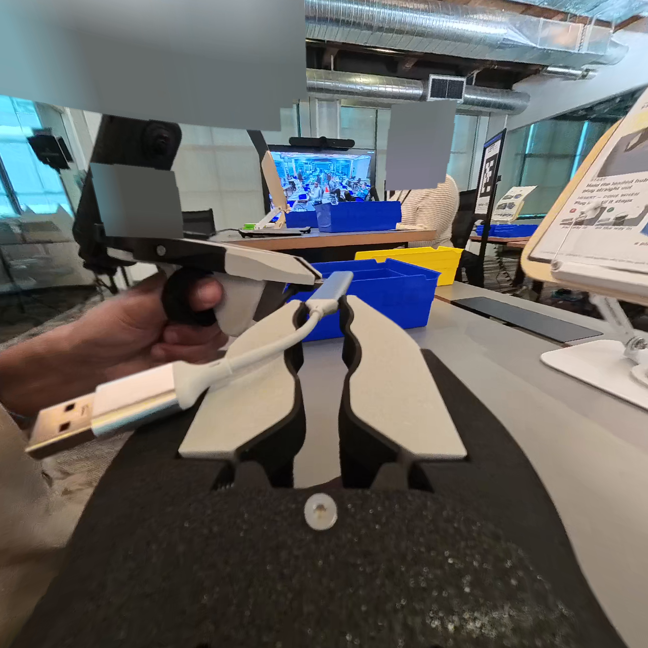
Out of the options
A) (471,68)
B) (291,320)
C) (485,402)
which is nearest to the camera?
(291,320)

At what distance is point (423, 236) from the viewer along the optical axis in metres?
0.903

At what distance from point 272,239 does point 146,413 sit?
0.765 meters

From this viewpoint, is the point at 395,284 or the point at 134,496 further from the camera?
the point at 395,284

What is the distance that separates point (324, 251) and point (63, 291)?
4.656 m

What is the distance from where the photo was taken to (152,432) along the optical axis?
6.7 centimetres

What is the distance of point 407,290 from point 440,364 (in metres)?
0.397

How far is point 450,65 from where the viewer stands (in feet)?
14.428

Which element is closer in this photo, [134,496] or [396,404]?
[134,496]

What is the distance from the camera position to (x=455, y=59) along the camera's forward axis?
4135mm

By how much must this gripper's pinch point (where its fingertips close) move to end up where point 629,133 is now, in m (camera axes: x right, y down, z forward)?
(0.363, -0.217, 0.179)

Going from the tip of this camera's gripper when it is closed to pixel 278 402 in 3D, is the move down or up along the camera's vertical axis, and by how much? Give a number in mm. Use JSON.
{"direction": "down", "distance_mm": 31}

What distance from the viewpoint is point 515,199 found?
306.9 centimetres

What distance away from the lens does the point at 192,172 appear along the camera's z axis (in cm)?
444.7

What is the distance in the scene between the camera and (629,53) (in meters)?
3.608

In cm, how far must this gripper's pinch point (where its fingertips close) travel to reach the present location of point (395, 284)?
33.8

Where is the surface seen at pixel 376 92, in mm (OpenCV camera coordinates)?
(799, -3522, 4138)

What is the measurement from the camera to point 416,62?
14.157ft

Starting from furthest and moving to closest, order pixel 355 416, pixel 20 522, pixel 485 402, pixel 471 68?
pixel 471 68 > pixel 485 402 > pixel 20 522 > pixel 355 416

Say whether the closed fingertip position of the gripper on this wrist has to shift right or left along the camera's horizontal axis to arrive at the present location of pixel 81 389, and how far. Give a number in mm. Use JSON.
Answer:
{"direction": "left", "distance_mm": 185}

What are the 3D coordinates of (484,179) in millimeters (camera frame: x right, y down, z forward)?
(701, -631, 1187)

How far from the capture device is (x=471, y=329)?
1.624ft

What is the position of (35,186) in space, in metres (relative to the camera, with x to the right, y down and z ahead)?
(-3.847, -1.828, 3.622)

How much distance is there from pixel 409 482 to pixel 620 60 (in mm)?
6491

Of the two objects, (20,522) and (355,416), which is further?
(20,522)

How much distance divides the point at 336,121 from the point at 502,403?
17.919 ft

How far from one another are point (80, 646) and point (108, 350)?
202 millimetres
